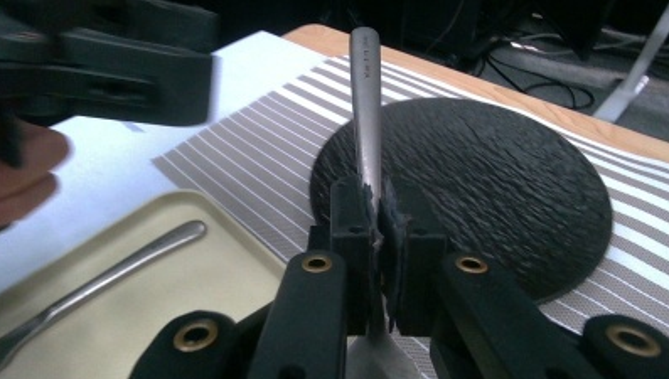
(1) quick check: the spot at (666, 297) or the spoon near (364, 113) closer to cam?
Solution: spoon near (364, 113)
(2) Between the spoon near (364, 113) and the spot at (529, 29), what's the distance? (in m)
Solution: 2.096
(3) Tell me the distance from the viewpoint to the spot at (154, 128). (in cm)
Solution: 37.9
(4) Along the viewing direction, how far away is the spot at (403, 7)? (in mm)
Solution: 1376
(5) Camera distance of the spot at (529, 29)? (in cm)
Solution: 179.8
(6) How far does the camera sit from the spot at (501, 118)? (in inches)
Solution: 12.4
